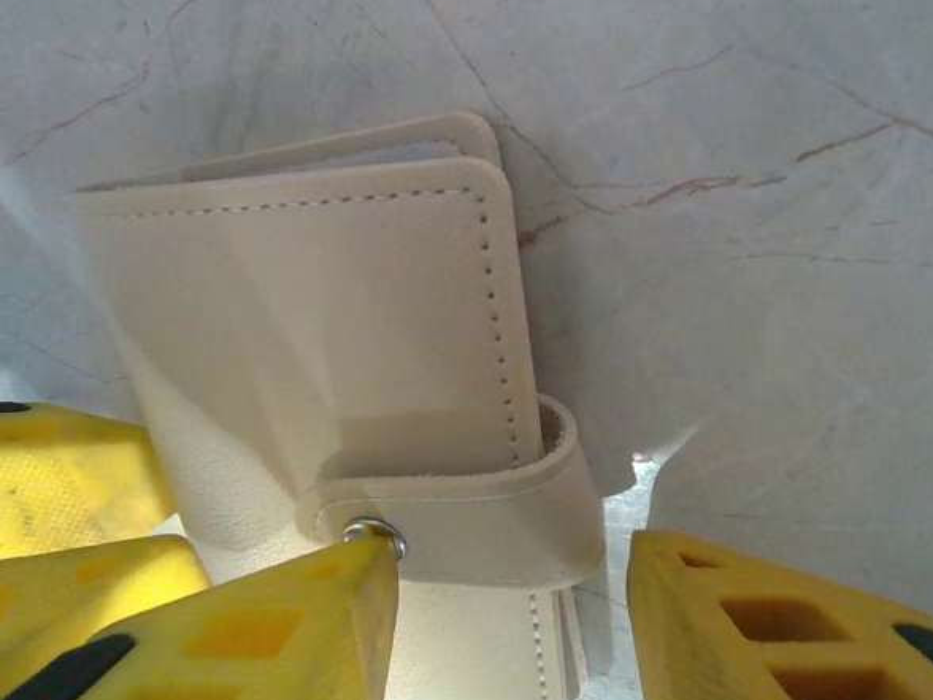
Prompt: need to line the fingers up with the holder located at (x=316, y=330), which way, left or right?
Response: Left

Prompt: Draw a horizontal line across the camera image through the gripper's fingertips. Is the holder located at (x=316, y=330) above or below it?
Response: Above

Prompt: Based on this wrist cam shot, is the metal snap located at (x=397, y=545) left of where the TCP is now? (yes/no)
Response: Yes

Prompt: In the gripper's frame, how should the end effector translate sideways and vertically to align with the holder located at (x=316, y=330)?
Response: Left: 2.6 centimeters and up: 3.5 centimeters

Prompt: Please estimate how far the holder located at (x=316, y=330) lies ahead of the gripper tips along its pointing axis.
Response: About 0.8 centimeters

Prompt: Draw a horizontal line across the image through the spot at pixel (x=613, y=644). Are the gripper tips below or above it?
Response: Above

